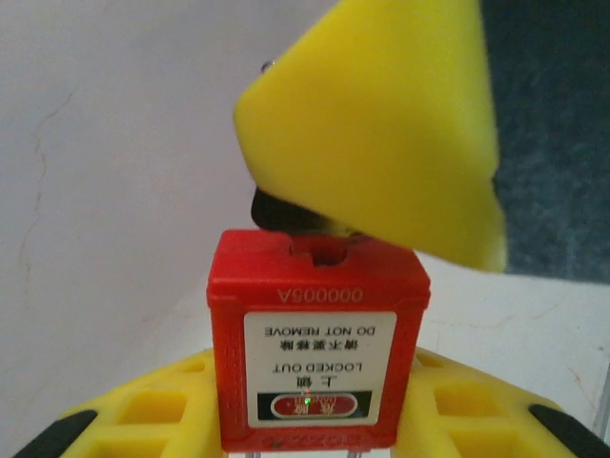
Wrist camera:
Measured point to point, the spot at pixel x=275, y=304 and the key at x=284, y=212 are 1.6 cm apart.
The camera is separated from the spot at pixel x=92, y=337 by 23.2 cm.
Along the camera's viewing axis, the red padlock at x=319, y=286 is 6.1 cm out.
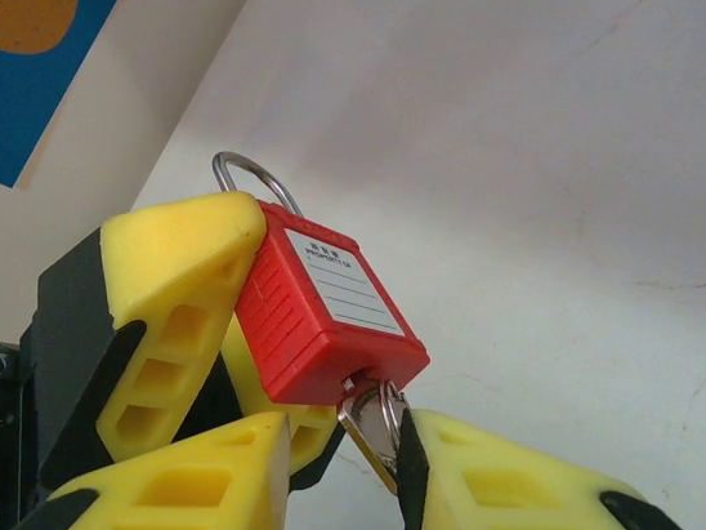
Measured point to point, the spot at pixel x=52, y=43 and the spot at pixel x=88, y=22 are 5.2 cm apart.
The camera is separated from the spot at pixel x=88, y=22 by 62.9 cm.
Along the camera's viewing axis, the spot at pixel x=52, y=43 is 61.4 cm out.
